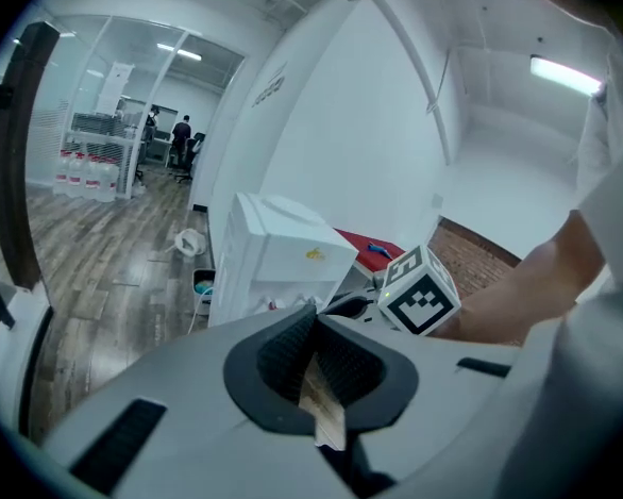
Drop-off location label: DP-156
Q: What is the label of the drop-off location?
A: The drop-off location label is DP-156.
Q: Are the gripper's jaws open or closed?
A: The jaws are partly open, with a narrow gap between them.
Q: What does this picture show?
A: It is a wide-angle view of an office with a wood-look floor, a white water dispenser, a glass-walled room with people in the back, and a black gripper in front near someone's arm.
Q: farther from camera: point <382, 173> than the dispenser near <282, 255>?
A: yes
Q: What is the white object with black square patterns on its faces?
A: It is a cube with printed visual markers on it.
